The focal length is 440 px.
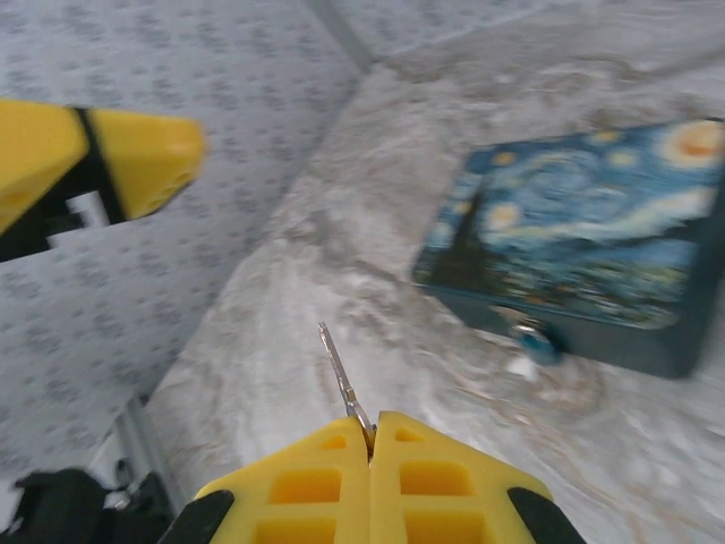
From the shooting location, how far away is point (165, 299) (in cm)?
73.2

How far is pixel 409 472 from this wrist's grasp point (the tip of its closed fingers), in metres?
0.023

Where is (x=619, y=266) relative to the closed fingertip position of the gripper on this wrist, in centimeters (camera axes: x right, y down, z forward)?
(13.1, -3.8, 13.3)

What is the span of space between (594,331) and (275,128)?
681 mm

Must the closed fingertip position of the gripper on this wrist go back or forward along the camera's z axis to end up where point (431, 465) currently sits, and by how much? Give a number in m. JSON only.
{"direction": "back", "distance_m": 0.022}

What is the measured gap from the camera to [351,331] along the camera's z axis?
0.456 meters

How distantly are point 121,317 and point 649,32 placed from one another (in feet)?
2.524

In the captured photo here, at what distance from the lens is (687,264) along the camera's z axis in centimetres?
20.6

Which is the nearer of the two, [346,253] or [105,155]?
[105,155]

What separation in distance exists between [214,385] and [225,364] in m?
0.031

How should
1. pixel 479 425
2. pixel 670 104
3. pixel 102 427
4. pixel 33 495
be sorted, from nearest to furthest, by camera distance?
pixel 479 425
pixel 670 104
pixel 33 495
pixel 102 427

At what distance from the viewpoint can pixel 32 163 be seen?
0.134 m

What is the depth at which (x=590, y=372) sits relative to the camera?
282 millimetres

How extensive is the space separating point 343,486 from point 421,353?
1.055ft

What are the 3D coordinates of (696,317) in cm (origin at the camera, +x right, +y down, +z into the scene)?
(16.7, 2.3, 22.1)

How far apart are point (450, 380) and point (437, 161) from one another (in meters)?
0.270

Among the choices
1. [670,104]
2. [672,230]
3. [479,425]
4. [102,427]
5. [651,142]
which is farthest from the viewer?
[102,427]

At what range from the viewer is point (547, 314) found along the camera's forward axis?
0.801ft

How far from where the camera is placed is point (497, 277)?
0.275 m

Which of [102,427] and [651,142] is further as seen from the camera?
[102,427]

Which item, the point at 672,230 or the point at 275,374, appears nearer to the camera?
the point at 672,230

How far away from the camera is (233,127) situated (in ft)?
2.436

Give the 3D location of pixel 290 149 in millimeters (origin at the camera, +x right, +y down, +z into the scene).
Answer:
(-134, -226, 808)

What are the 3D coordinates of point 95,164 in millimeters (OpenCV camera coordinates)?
(-139, -56, 227)

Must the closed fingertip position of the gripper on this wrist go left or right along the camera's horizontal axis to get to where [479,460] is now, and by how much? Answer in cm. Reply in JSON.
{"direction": "right", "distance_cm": 1.8}

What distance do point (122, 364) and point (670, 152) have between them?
762 millimetres

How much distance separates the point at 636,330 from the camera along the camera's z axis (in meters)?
0.208
